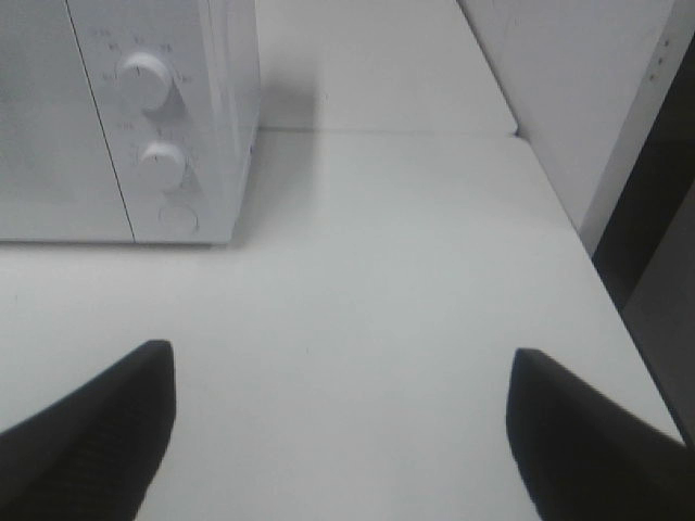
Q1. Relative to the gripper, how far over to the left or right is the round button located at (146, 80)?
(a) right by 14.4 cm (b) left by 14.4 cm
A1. b

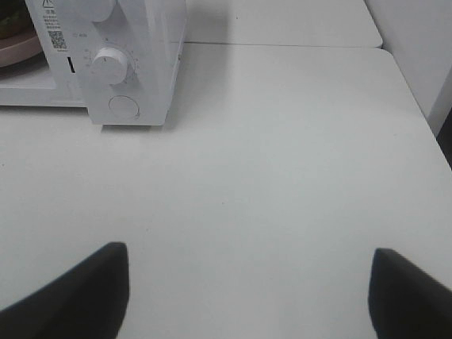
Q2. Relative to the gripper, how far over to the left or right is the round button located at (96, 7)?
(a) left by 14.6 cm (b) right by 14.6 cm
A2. a

